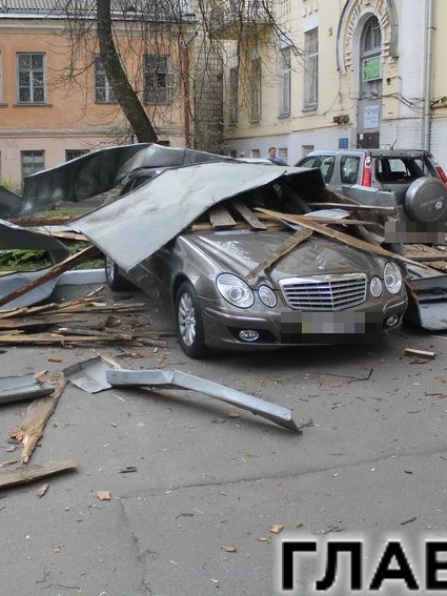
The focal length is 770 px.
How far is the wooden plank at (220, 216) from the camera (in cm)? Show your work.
Edges: (209, 221), (235, 221)
Real size ≈ 26.2 cm
Size in the image = 235 − 209 = 26 px
Distance = focal length × real size / size in the image = 770 × 26.2 / 26 = 775.9 cm
